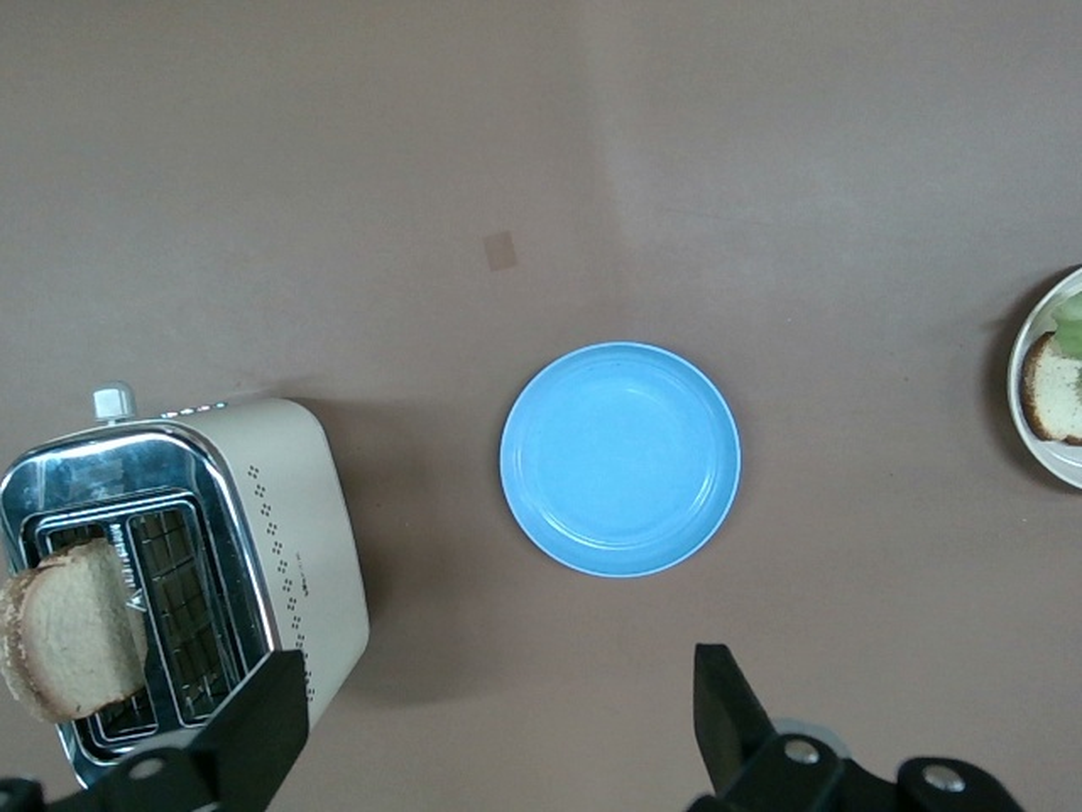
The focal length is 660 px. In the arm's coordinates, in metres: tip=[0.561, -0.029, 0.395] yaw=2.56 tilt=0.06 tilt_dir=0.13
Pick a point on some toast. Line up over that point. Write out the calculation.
Toast: at (70, 635)
Spot straight below the gripper: (556, 427)
Error right in the picture ≈ -0.282 m
Error up in the picture ≈ -0.092 m
Picture right, in the arm's axes = (cos(yaw), sin(yaw)) = (cos(2.56), sin(2.56)) = (-0.836, 0.549)
Picture up, in the arm's axes = (-sin(yaw), cos(yaw)) = (-0.549, -0.836)
Move = error right * picture right + error up * picture up = -0.282 * (-0.836, 0.549) + (-0.092) * (-0.549, -0.836) = (0.286, -0.078) m
New position = tip + move = (0.561, -0.029) + (0.286, -0.078) = (0.847, -0.107) m
Length of the move = sqrt(0.286^2 + (-0.078)^2) = 0.296 m
Lined up before the move (within 0.02 m)? 0.296 >= 0.02, so no
